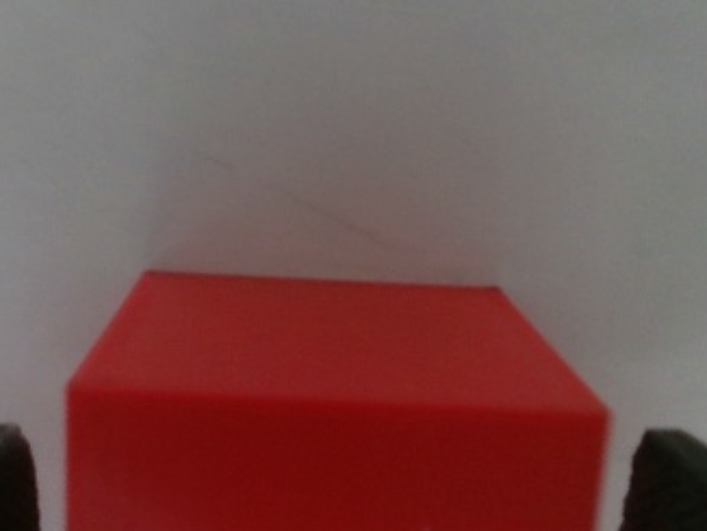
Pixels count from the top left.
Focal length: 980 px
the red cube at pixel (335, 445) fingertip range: 0.023 meters
